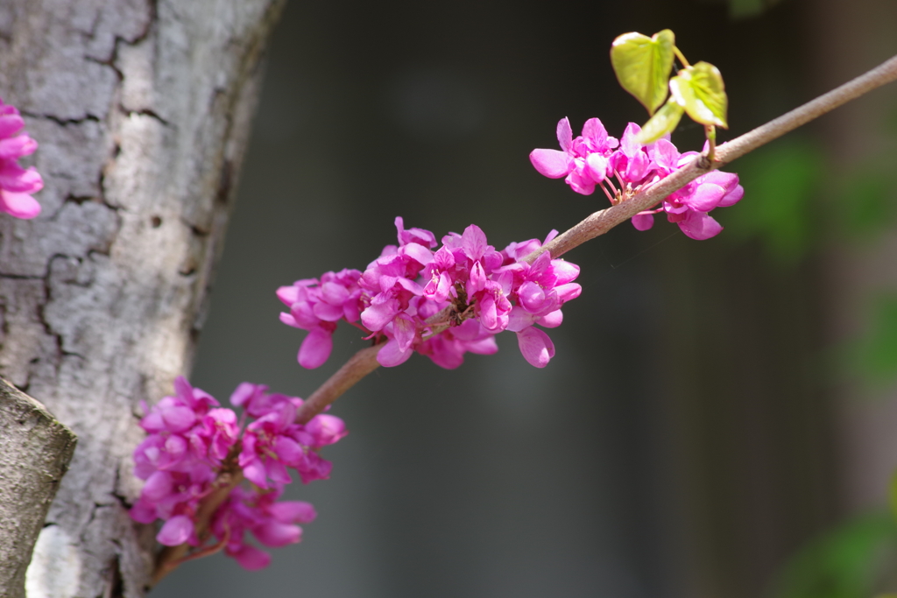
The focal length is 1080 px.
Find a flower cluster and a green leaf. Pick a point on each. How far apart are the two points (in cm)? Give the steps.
Flower cluster: at (436, 300), depth ≈ 21.6 cm
Green leaf: at (644, 66), depth ≈ 21.2 cm
Offset across the image ≈ 6.1 cm
Depth offset = 21.6 - 21.2 = 0.4 cm
Distance = √(offset across the image² + depth offset²) = √(6.1² + 0.4²) = 6.1 cm
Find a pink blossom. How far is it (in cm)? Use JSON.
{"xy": [634, 174], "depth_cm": 23.3}
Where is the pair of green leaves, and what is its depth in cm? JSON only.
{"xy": [656, 79], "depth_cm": 21.2}
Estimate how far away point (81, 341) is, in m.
0.294
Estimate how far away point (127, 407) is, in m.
0.298
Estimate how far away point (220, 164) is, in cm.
33.4
